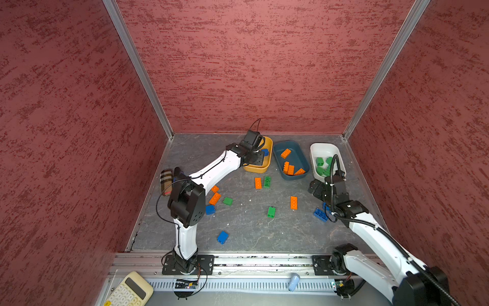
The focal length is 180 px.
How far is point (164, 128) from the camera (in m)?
1.20
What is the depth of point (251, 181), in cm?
101.2
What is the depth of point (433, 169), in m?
0.68
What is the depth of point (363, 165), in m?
1.10
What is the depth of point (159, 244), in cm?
80.5
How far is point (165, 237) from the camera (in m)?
0.82
